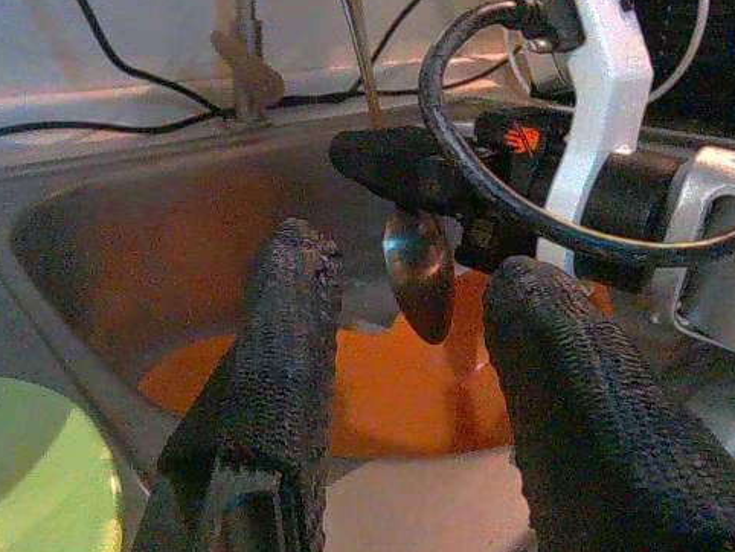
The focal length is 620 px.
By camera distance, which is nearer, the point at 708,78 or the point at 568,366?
the point at 568,366

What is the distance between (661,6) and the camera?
55.3 cm

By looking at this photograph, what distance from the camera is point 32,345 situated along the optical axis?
0.725ft

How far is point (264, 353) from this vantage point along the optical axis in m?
0.071

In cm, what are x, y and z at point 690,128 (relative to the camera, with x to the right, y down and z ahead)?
(30.0, -13.6, 57.1)

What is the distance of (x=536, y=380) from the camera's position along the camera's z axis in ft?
0.266

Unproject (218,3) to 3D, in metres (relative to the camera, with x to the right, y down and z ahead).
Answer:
(-0.133, -0.241, 0.539)

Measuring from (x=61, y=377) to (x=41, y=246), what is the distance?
180 mm

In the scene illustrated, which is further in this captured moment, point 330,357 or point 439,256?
point 439,256

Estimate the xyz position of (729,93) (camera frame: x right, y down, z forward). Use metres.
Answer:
(0.320, -0.161, 0.541)

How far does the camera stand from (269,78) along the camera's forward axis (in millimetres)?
492

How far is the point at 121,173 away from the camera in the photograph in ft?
1.412

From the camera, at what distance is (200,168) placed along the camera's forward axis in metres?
0.475

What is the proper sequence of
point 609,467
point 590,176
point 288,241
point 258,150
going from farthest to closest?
point 258,150 → point 590,176 → point 288,241 → point 609,467

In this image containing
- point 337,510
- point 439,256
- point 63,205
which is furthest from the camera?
point 63,205

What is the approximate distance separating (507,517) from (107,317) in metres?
0.337

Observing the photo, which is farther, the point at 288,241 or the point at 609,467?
the point at 288,241

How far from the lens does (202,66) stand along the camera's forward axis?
0.550 m

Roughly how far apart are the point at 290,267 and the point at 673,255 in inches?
4.55

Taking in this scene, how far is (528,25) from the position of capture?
18.6 cm

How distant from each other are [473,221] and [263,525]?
18.1 cm

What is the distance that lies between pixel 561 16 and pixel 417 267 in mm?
112
